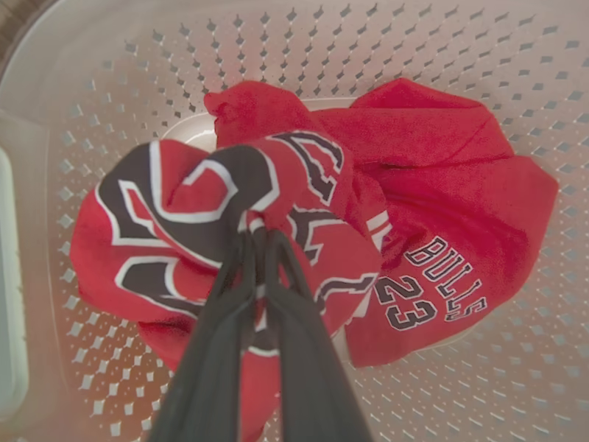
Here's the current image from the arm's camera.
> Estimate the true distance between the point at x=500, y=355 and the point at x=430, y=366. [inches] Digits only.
1.8
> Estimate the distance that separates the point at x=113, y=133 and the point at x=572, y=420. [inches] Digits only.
11.0
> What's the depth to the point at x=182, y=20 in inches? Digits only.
6.4
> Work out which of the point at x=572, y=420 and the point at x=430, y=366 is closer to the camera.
point at x=572, y=420
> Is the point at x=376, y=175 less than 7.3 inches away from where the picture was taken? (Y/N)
N
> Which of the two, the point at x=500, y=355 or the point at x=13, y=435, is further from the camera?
point at x=500, y=355
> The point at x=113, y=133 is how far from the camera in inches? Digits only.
6.9
